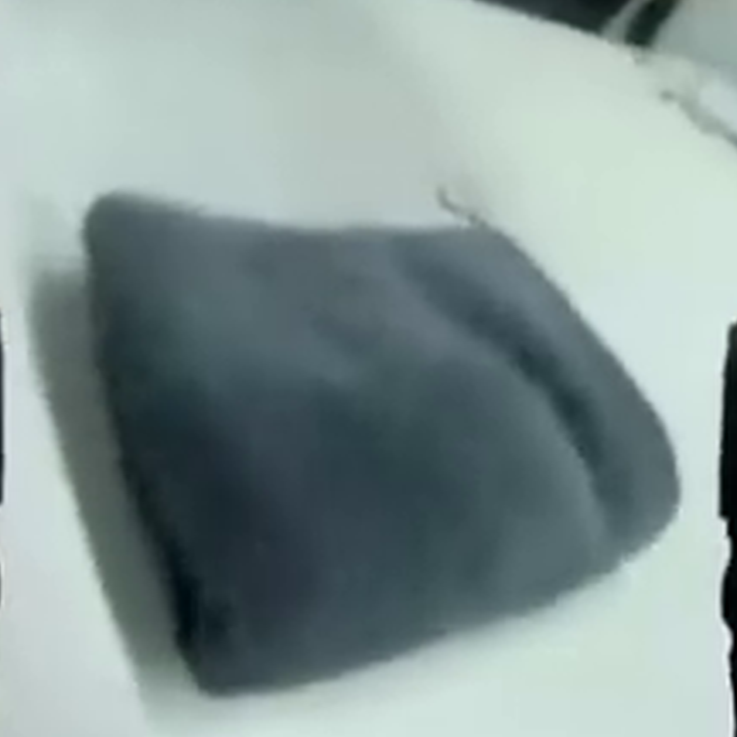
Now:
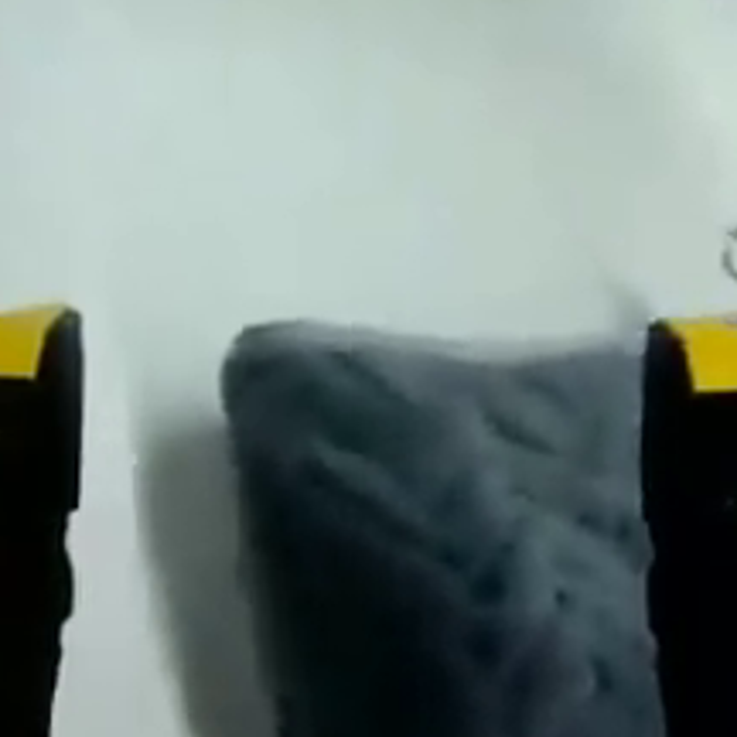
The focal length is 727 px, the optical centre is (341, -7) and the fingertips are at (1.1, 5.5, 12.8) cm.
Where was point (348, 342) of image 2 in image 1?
[186, 208]
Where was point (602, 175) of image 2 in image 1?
[364, 149]
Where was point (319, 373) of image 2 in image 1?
[157, 228]
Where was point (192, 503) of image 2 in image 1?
[69, 330]
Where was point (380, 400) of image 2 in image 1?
[214, 256]
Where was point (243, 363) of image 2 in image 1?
[102, 216]
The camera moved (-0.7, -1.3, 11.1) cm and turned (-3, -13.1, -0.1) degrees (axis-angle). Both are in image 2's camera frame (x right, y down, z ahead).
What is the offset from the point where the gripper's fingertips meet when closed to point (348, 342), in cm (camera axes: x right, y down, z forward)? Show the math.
Match in image 1: (186, 208)
Lens distortion: too large to triangulate
Estimated depth ≈ 14.2 cm
Right of the camera ≈ 0.1 cm
Down from the camera ≈ 7.4 cm
From the fingertips = (right, down, depth) − fingertips = (0.1, 7.4, 14.2) − (1.1, 5.5, 12.8) = (-1.0, 1.9, 1.4) cm
If I closed now, would that point be between the fingertips? no
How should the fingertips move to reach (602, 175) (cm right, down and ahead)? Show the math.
Match in image 1: (364, 149)
Lens distortion: too large to triangulate
Estimated depth ≈ 31.7 cm
Right of the camera ≈ 12.2 cm
Down from the camera ≈ 8.5 cm
From the fingertips = (right, down, depth) − fingertips = (12.2, 8.5, 31.7) − (1.1, 5.5, 12.8) = (11.1, 3.0, 18.9) cm
If I closed now, would that point be between the fingertips? no
